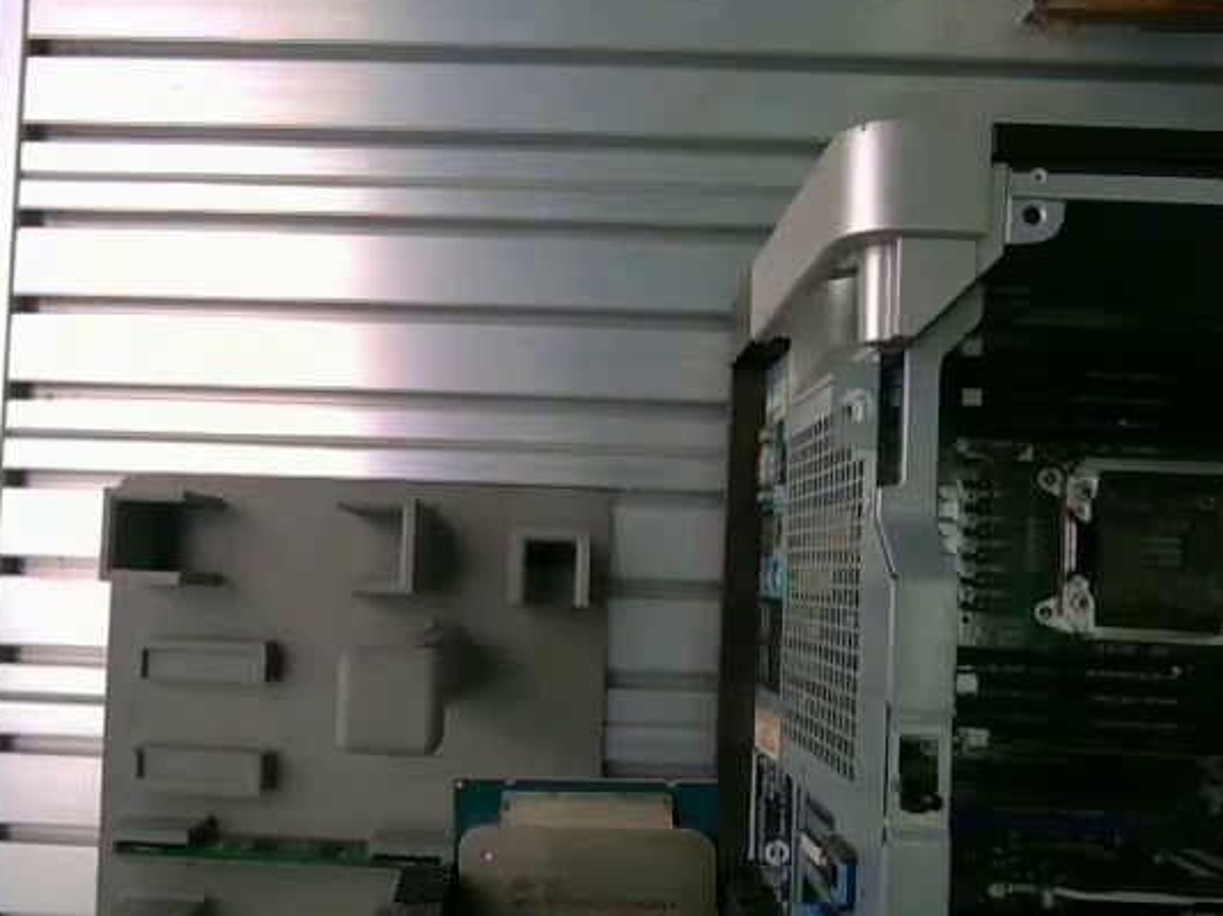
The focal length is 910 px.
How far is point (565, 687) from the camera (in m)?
0.395
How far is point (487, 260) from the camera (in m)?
0.408
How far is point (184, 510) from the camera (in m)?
0.401
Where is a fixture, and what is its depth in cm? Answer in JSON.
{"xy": [352, 694], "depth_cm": 25.7}
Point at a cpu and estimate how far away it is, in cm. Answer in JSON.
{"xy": [588, 901], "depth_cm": 14.9}
